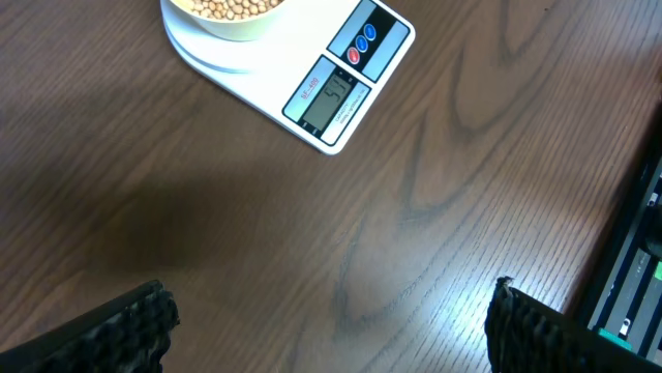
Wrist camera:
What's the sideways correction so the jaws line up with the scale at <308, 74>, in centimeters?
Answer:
Roughly 2.2 cm left for the scale at <308, 74>.
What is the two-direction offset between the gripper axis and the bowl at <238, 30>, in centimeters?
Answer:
You'd move 7.1 cm left and 6.7 cm up.
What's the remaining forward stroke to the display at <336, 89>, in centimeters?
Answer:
Close to 24.0 cm.
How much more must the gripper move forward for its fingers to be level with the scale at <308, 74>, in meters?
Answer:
Approximately 0.244 m.
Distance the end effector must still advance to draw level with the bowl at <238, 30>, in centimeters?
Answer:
20.7 cm in the pointing direction.
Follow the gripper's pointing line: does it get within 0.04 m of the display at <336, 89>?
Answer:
yes
